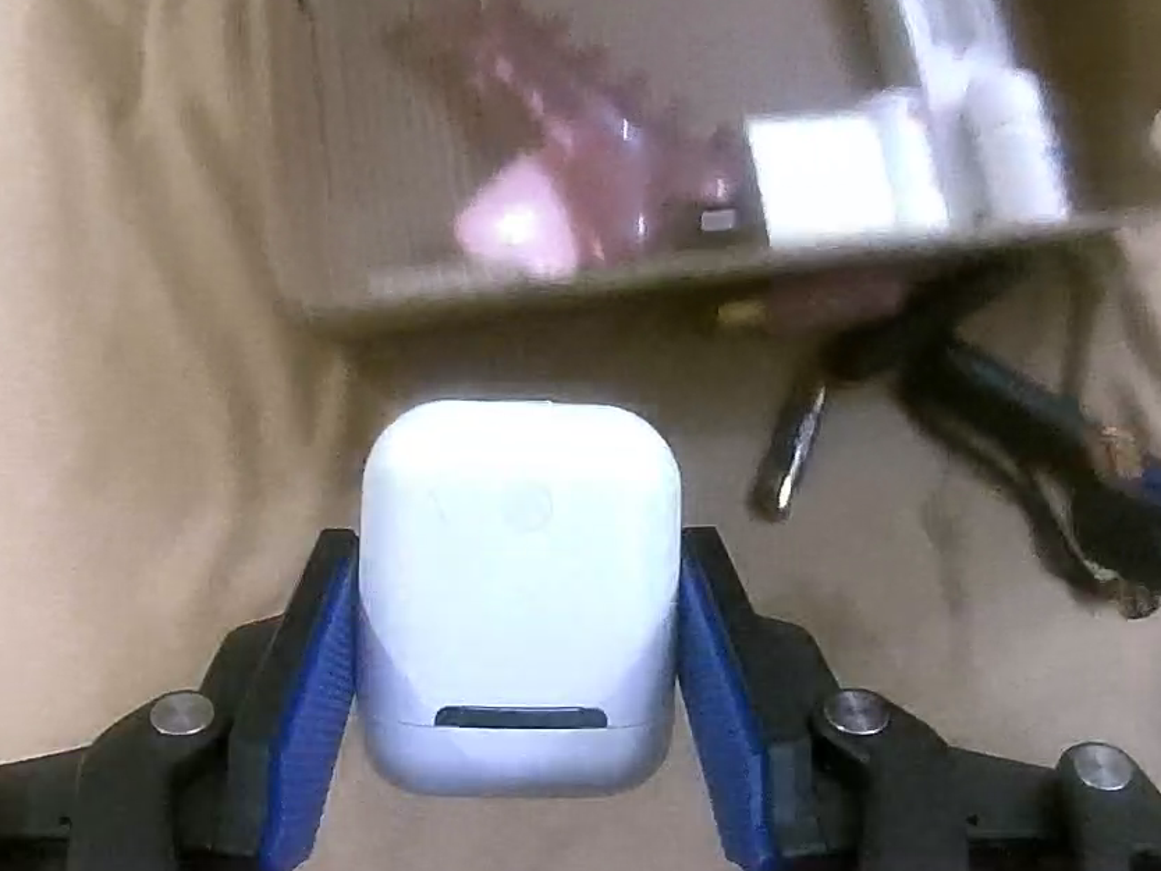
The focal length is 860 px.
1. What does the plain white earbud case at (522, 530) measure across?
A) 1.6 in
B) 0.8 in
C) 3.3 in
A) 1.6 in
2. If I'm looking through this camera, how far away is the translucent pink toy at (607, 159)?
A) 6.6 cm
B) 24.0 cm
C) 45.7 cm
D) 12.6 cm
B) 24.0 cm
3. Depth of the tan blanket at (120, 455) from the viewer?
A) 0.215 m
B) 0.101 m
A) 0.215 m
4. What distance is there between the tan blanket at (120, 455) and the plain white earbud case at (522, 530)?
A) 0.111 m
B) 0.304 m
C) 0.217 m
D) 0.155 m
D) 0.155 m
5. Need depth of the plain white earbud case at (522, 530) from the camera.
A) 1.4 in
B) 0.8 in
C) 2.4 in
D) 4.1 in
D) 4.1 in
